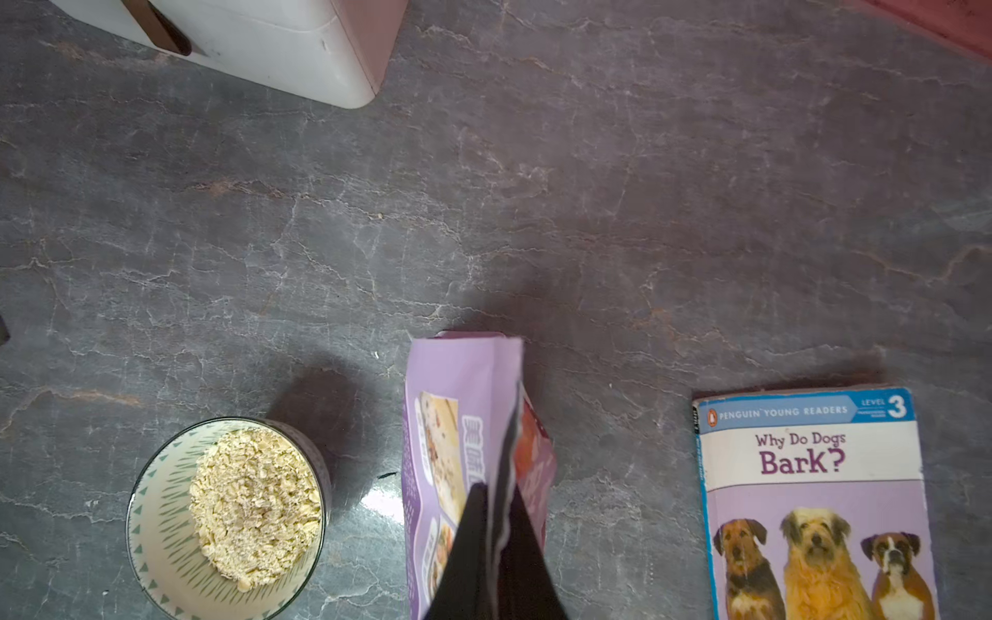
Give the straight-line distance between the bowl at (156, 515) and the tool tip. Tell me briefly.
That's about 9.9 inches.

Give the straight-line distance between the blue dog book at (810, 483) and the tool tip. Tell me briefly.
That's about 11.9 inches.

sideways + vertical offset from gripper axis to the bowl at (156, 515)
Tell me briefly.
You'd move 8.2 inches to the left and 4.7 inches down.

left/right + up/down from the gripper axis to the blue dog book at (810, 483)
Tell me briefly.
Go 9.5 inches to the right and 5.6 inches down.

